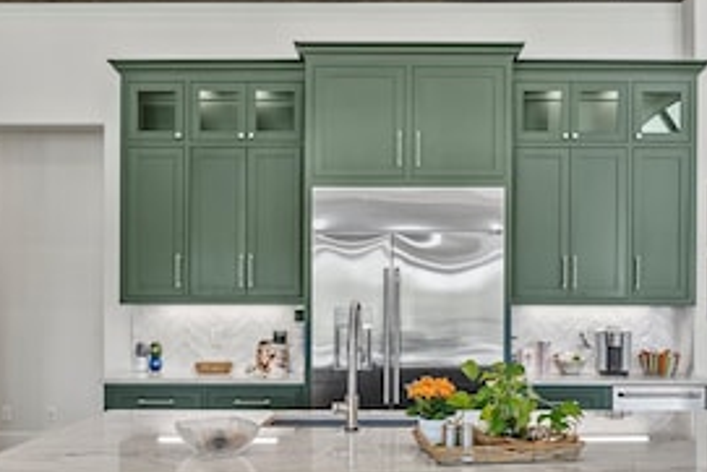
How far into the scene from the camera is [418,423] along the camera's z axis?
10.1 feet

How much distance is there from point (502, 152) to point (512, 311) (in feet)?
3.72

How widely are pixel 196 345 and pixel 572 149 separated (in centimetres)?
291

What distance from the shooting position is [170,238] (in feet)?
21.1

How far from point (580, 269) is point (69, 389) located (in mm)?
3956

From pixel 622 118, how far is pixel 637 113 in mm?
109

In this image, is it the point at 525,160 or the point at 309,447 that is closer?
the point at 309,447

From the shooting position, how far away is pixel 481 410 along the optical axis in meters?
2.95

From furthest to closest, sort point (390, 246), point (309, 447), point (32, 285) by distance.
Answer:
point (32, 285)
point (390, 246)
point (309, 447)

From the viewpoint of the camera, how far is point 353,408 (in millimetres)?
3506

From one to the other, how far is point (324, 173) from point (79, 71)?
2140mm

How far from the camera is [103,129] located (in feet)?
23.4

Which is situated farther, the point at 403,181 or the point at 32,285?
the point at 32,285

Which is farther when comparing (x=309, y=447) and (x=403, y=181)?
(x=403, y=181)

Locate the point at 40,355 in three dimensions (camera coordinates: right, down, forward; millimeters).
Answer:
(-2390, 931, 7388)

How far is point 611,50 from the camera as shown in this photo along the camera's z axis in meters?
6.83

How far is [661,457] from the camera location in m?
2.87

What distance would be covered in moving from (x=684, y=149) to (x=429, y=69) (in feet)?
5.90

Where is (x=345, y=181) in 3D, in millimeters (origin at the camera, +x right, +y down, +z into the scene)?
(-43, -340, 6140)

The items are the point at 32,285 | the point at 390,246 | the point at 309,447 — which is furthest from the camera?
the point at 32,285

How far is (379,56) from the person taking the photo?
6.20m

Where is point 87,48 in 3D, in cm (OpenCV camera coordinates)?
(-189, -133, 706)

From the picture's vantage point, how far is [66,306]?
7.41 m
